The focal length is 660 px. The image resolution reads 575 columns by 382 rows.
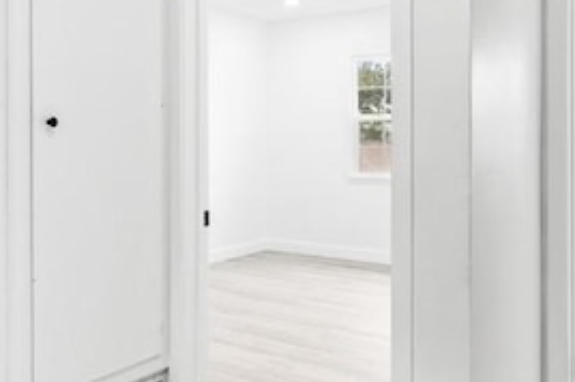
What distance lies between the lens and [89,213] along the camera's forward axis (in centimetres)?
208

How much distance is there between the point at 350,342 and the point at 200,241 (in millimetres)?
1982

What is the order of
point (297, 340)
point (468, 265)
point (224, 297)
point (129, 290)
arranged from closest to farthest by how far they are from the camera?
point (468, 265)
point (129, 290)
point (297, 340)
point (224, 297)

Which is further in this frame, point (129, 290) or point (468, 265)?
point (129, 290)

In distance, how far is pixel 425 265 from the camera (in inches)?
74.5

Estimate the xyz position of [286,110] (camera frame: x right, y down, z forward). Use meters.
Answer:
(-0.04, -0.93, 7.52)

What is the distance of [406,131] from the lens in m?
1.90

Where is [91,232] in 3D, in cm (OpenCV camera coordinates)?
(-65, 14, 209)

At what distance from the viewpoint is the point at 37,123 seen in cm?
188

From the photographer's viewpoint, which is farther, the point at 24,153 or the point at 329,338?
the point at 329,338

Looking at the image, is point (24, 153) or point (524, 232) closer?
point (24, 153)

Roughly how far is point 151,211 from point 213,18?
15.4 feet

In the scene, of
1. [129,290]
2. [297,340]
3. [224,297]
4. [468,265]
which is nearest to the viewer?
[468,265]

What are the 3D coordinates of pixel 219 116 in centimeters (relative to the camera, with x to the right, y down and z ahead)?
(-73, -79, 683)

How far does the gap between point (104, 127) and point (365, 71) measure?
523 cm

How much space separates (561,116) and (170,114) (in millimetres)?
1484

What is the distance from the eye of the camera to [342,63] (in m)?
7.12

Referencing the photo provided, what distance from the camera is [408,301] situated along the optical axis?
75.9 inches

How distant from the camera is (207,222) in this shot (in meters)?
2.50

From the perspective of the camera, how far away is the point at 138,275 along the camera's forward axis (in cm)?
230

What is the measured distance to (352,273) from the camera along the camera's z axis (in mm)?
6349

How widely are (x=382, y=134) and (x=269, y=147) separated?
4.35 ft

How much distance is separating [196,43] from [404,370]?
4.30ft
